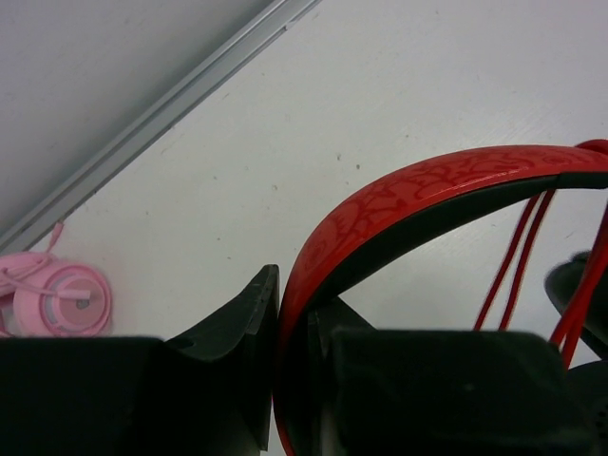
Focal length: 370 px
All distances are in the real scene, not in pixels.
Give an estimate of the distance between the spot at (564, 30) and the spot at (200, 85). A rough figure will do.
0.46 m
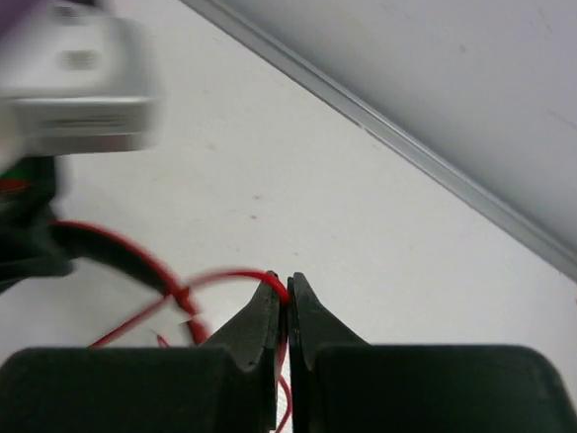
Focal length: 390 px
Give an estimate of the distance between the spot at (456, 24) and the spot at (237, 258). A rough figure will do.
0.38 m
